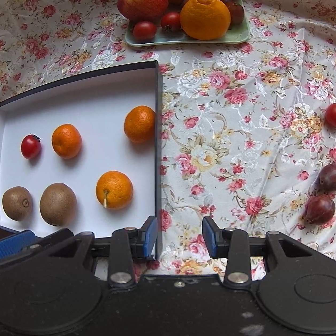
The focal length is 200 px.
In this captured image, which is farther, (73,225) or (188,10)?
(73,225)

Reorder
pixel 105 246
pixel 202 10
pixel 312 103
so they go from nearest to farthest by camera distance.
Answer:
pixel 105 246 < pixel 202 10 < pixel 312 103

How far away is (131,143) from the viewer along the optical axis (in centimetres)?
23.1

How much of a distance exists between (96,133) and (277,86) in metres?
0.24

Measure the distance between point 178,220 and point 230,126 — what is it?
0.398ft

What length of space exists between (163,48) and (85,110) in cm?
13.8

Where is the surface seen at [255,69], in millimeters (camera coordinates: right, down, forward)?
(112, -130, 220)

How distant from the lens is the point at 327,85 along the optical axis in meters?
0.20

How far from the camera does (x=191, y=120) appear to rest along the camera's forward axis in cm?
22.6

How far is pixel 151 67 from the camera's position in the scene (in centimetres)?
20.6

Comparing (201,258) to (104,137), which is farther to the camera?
(104,137)

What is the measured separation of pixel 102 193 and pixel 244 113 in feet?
0.60

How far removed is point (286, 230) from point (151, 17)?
331 mm

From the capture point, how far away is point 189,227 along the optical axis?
0.21 metres

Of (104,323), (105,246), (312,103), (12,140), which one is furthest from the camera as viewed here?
(12,140)

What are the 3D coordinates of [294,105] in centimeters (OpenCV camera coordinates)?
(15.5, -7.9, 20.5)

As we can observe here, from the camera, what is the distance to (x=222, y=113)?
0.726 feet

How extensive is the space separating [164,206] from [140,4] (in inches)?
10.50

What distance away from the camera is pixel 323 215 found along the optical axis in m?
0.16

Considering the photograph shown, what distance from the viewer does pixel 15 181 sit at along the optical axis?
26.0 cm

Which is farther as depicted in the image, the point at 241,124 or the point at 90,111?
the point at 90,111

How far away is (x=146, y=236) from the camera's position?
0.327 ft

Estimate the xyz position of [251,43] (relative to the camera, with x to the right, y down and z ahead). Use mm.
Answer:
(115, -179, 227)
